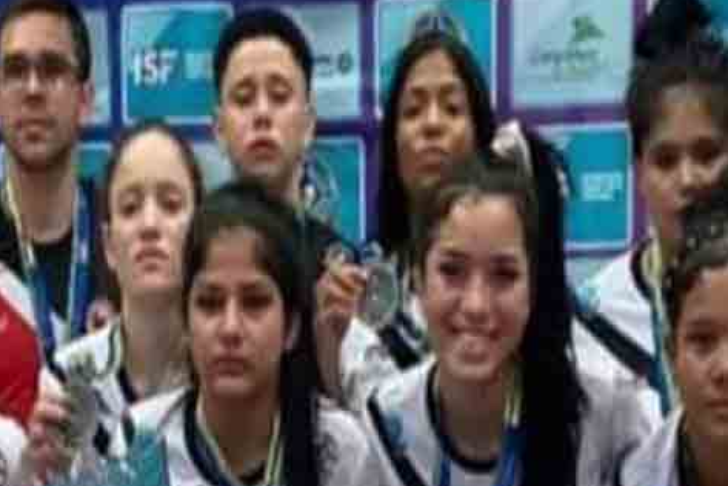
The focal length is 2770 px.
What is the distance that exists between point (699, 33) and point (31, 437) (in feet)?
5.32

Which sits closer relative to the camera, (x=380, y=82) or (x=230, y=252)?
(x=230, y=252)

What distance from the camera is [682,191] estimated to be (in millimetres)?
4557

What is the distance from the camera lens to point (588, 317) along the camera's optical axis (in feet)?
15.4

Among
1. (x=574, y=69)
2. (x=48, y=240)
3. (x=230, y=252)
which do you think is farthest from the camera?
(x=574, y=69)

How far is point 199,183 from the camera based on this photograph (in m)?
4.79

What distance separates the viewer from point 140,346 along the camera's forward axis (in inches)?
182

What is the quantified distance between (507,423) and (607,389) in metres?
0.21

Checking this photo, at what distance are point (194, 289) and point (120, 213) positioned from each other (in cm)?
47

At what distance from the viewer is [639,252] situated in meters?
4.80

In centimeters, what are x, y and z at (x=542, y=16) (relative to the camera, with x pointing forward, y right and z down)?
(590, 38, -48)

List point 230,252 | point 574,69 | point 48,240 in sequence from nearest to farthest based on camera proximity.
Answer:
point 230,252, point 48,240, point 574,69

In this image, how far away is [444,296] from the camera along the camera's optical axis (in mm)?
4210

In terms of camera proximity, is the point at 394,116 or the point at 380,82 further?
the point at 380,82

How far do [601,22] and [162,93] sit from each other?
102 cm

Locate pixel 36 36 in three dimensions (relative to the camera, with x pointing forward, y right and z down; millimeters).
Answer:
(5088, -602, -380)

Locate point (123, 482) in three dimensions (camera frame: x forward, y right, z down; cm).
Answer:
(409, -35, 35)

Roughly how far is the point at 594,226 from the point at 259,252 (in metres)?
1.77

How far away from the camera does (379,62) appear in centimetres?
602

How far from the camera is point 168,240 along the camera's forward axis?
461cm

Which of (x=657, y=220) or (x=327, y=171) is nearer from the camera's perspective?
(x=657, y=220)

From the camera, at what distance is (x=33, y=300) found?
16.2 feet

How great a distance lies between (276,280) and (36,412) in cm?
48
